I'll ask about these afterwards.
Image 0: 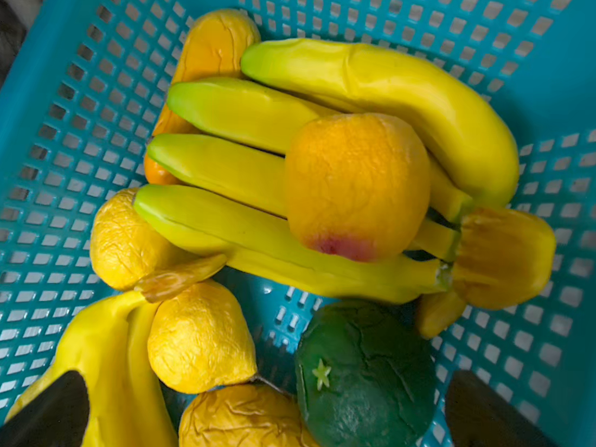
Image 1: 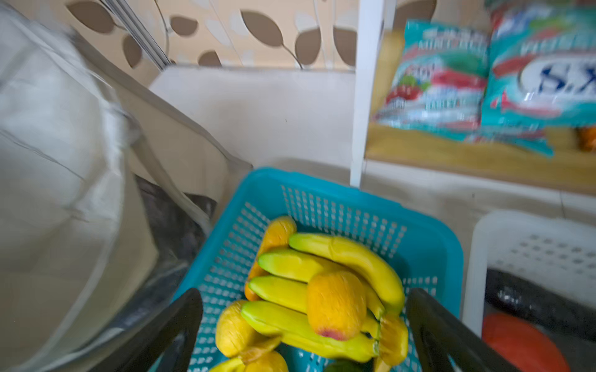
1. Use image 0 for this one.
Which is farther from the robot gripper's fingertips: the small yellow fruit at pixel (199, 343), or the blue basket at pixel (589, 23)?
The blue basket
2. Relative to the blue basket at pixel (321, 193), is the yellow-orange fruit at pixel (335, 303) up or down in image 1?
Down
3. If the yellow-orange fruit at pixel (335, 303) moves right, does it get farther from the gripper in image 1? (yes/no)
Yes
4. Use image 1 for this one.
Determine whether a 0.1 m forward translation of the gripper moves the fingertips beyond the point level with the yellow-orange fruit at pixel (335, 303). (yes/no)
Yes
